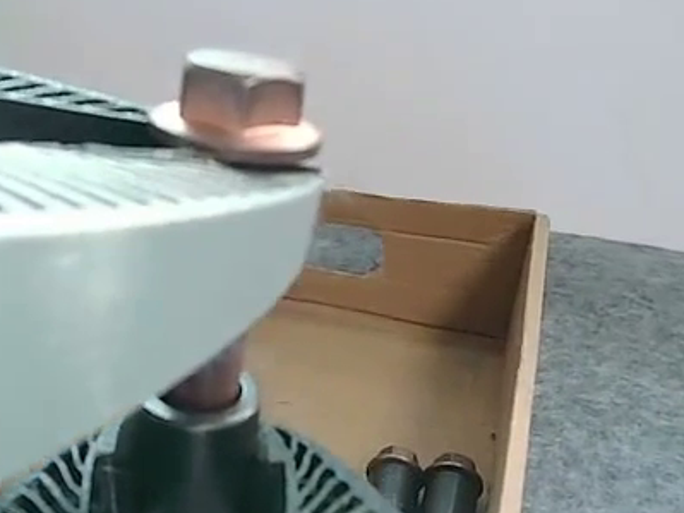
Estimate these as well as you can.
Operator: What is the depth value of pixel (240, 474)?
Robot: 11.1 cm
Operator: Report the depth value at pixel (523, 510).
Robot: 28.8 cm
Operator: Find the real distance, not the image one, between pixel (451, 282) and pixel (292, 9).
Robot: 18.5 cm
